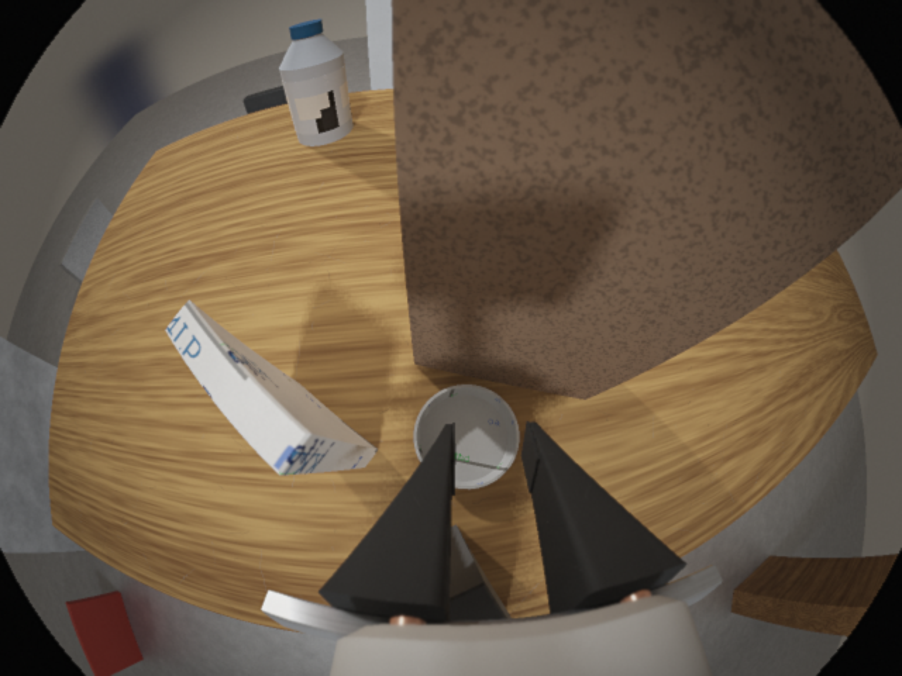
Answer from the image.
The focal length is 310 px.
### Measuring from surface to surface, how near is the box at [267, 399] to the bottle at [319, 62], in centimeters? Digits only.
24.5

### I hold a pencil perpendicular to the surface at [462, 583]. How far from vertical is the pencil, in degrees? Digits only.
89

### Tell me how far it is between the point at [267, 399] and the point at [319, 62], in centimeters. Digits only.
28.3

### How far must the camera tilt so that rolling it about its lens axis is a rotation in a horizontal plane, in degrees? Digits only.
23

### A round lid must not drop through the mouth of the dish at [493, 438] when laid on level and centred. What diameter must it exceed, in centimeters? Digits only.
5.1

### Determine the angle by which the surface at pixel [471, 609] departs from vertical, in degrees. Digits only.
90

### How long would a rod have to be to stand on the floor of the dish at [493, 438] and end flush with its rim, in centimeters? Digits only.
1.3

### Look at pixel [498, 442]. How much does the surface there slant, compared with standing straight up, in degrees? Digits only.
89

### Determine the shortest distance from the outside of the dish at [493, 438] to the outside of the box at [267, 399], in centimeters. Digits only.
2.0

